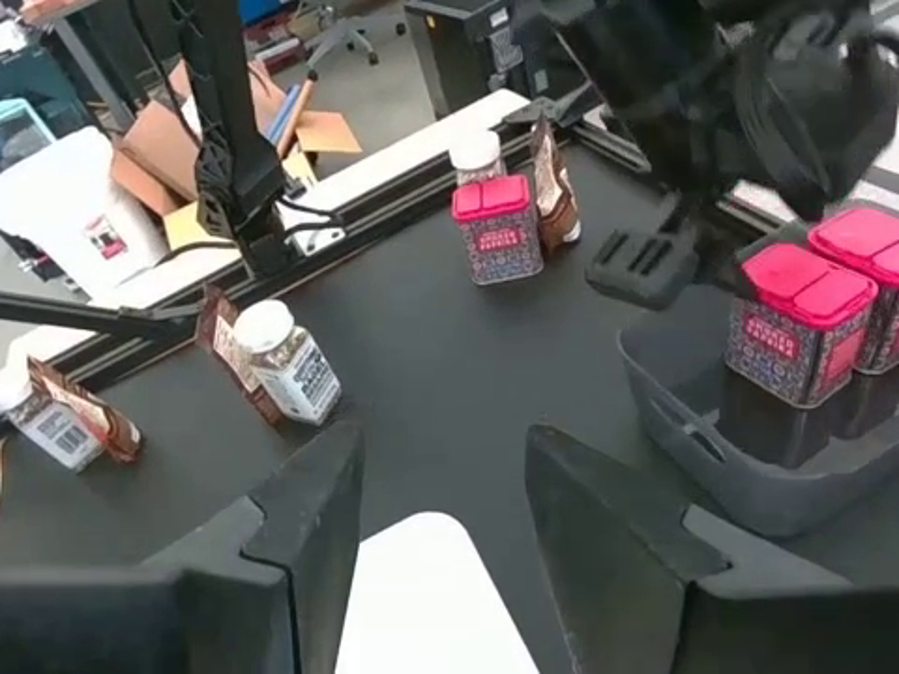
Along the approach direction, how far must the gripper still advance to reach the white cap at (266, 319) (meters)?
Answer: 0.341 m
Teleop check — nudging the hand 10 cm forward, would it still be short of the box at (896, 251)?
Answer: Yep
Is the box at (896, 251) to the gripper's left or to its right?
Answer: Right
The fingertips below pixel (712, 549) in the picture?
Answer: Nope
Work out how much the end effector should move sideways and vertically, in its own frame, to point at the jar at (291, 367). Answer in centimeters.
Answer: 8.9 cm to the left, then 12.8 cm down
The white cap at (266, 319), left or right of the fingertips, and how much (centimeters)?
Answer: 10.7 cm to the left
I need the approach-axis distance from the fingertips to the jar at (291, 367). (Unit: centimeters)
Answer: 33.3 cm
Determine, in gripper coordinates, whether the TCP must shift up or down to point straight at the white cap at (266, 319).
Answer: Down
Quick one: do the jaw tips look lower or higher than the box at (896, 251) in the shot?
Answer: Lower
